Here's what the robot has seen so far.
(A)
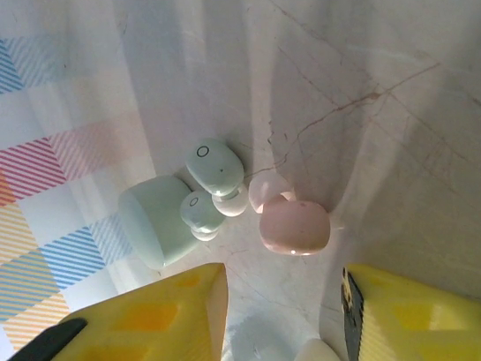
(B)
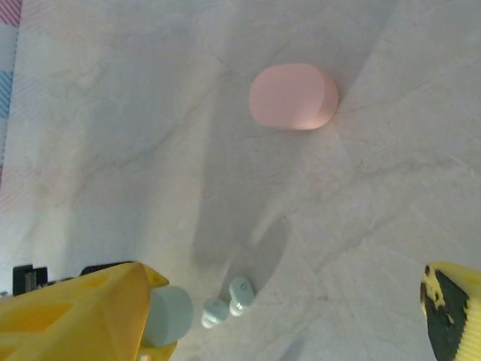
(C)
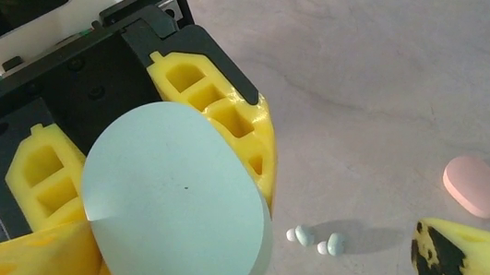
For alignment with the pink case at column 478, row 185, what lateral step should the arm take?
8.1 inches right.
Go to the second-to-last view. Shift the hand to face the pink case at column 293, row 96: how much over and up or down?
0.3 inches right / 0.3 inches up.
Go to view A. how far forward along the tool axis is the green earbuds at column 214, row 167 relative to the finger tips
Approximately 1.1 inches.
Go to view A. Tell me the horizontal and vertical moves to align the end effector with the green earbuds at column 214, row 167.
0.9 inches left / 0.8 inches up.
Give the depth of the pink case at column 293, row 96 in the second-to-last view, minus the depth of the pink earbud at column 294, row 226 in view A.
5.0 inches.
